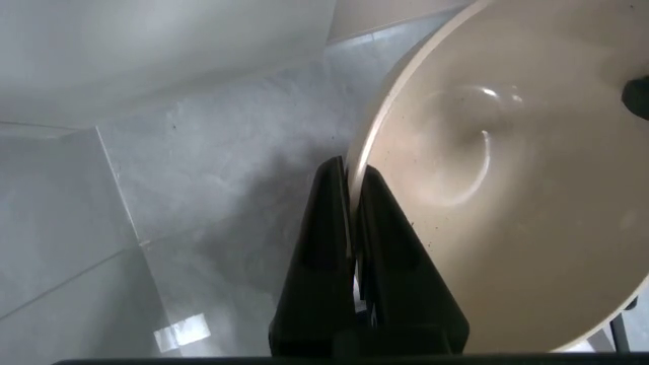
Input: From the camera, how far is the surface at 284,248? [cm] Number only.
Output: 66
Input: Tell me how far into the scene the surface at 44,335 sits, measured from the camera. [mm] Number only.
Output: 392
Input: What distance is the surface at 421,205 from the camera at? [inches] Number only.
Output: 6
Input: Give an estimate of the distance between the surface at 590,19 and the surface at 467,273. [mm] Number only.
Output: 111
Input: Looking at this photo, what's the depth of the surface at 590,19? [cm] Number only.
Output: 12
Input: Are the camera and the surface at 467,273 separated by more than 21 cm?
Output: no
